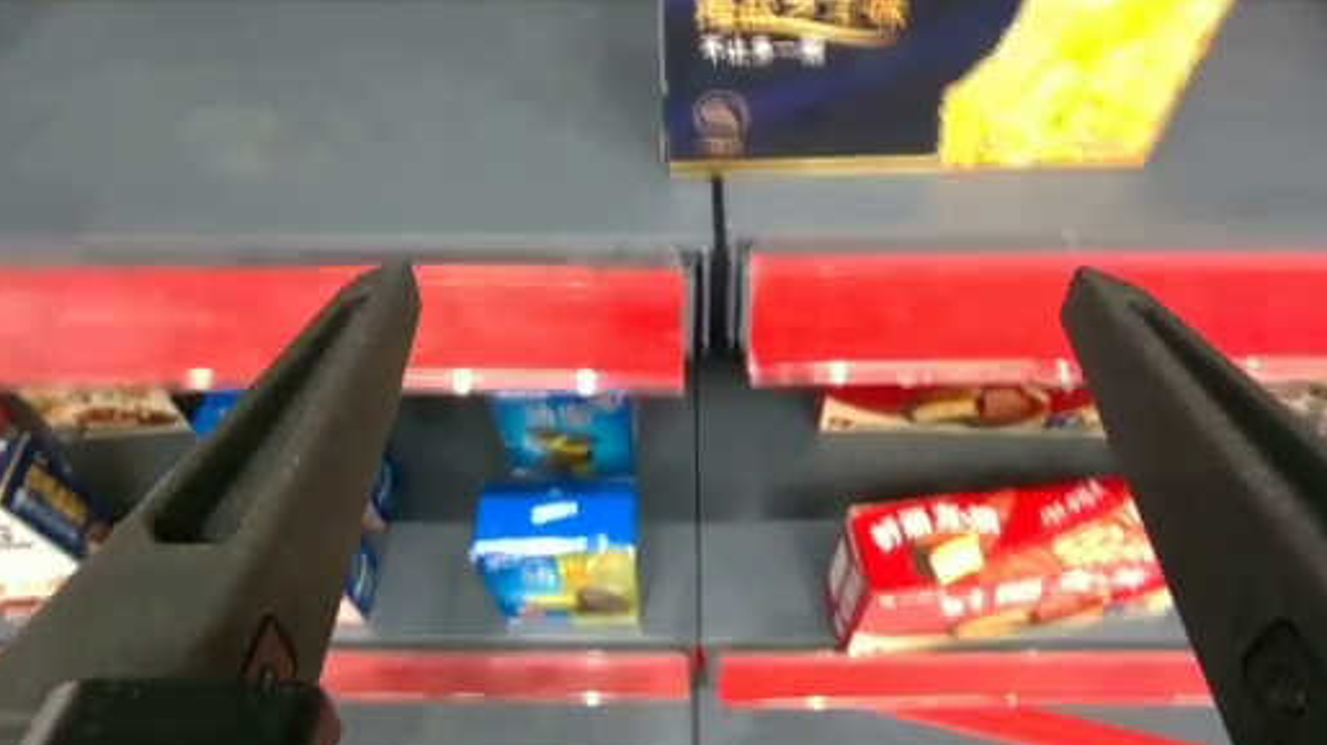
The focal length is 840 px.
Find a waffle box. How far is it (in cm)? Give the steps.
Pixel: (944, 11)
Edges: (663, 12), (1225, 12)
Size in pixels = 1225 − 663 = 562 px
True size ≈ 15.7 cm
Distance from the camera = focal length × true size / size in pixels = 840 × 15.7 / 562 = 23.5 cm
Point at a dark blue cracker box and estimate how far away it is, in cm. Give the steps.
Pixel: (555, 527)
Edges: (470, 552), (635, 552)
Size in pixels = 635 − 470 = 165 px
True size ≈ 9.7 cm
Distance from the camera = focal length × true size / size in pixels = 840 × 9.7 / 165 = 49.4 cm
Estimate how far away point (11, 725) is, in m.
0.061
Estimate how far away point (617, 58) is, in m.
0.319
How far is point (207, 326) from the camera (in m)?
0.267
